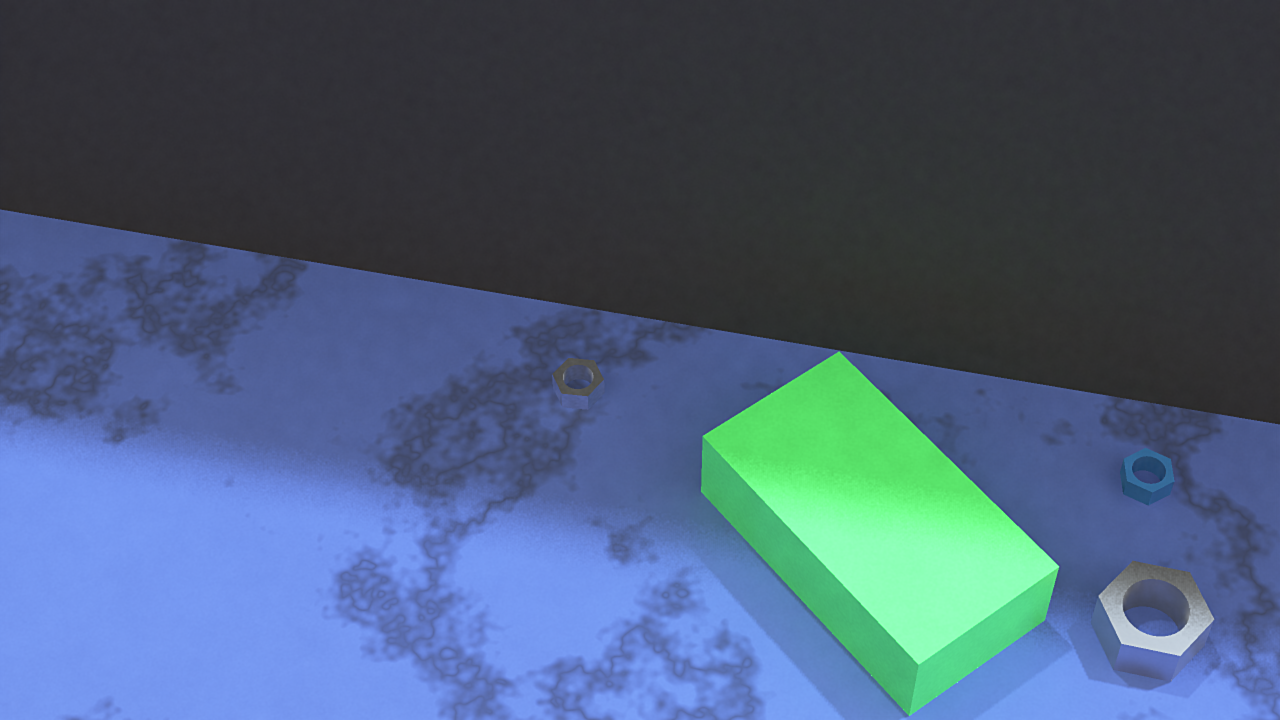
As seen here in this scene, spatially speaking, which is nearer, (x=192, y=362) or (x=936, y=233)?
(x=936, y=233)

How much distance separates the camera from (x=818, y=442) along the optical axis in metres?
0.441

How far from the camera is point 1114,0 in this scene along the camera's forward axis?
387 mm

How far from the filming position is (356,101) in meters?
0.451

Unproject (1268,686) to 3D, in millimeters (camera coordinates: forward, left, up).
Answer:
(429, -121, -63)

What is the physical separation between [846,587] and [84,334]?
179 millimetres

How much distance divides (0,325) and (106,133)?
0.161 feet

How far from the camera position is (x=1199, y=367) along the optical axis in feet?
1.505

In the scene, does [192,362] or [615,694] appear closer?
[615,694]

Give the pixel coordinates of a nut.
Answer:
(1163,597)

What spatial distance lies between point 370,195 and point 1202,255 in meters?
0.172

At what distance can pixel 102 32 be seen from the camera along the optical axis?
0.452m

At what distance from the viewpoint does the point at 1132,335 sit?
0.456 m

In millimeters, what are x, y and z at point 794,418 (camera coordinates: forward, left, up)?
(445, -31, -12)

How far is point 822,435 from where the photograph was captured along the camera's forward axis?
44.2 centimetres

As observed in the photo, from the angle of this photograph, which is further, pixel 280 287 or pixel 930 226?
pixel 280 287

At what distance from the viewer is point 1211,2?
1.257 feet
